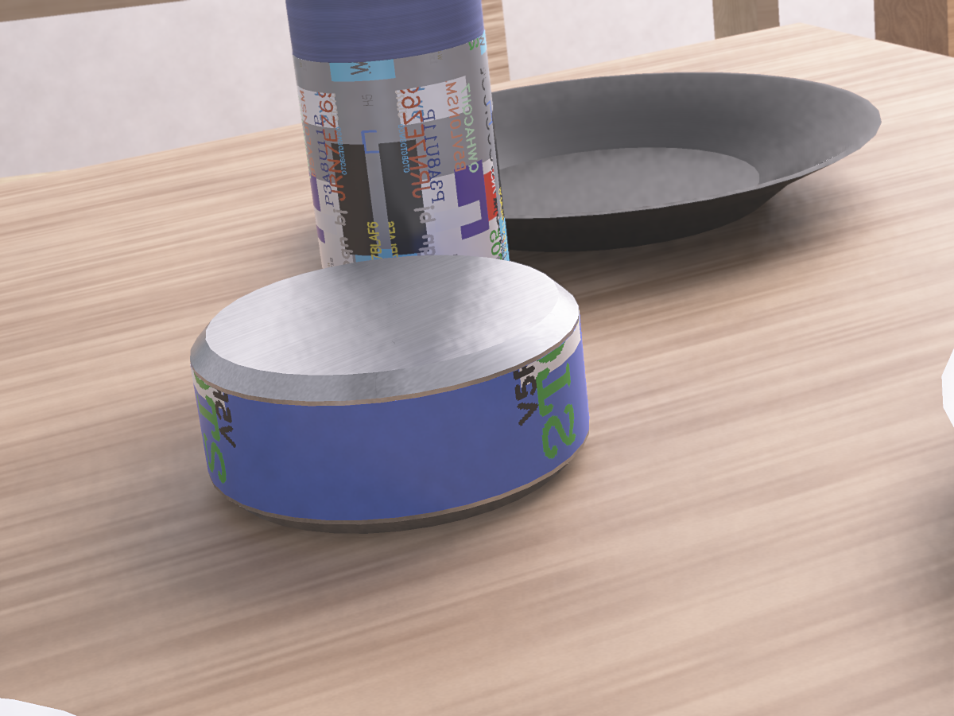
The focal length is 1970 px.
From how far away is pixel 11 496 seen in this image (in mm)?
443

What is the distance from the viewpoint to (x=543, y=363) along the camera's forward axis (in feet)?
1.327

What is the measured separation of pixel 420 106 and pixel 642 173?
0.559 ft

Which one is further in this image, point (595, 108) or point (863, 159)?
point (595, 108)

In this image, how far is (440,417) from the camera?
0.393m

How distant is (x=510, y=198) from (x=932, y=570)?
27.9cm

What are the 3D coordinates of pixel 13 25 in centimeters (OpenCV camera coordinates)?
(-70.9, -50.9, 301.4)

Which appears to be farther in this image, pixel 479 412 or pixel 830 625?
pixel 479 412

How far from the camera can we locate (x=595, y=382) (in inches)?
18.55

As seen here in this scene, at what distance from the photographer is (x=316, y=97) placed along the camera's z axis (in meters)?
0.478

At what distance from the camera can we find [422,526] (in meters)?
0.403

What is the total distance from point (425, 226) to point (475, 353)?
0.091m

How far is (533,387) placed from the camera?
403mm

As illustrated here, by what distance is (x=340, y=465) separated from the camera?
39.5 cm

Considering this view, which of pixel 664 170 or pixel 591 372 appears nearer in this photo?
pixel 591 372

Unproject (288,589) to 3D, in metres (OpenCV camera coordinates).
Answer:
(-0.037, 0.045, 0.384)

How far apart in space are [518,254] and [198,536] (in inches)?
7.43
